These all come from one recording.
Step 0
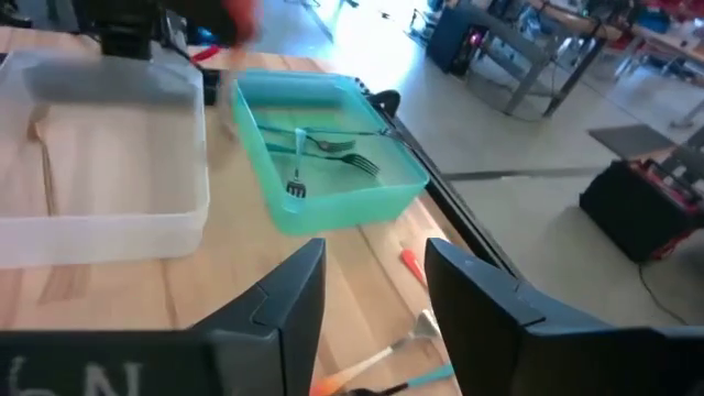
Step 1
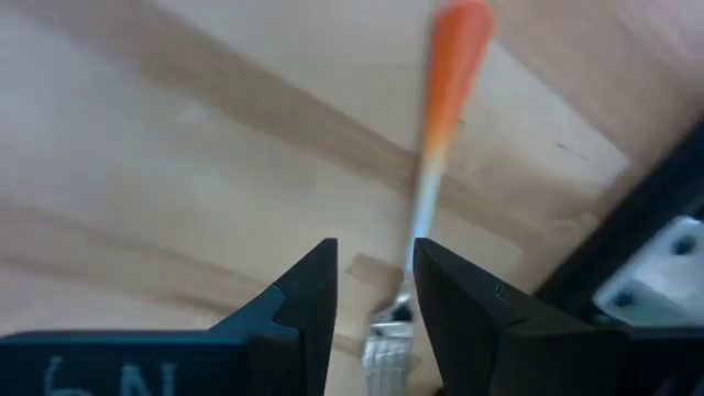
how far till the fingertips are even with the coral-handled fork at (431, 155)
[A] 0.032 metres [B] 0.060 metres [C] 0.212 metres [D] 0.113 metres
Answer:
A
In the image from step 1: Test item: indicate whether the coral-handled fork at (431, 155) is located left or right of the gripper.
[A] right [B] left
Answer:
A
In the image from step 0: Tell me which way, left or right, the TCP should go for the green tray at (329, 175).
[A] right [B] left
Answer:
B
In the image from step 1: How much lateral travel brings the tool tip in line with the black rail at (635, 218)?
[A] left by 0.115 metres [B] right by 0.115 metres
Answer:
B
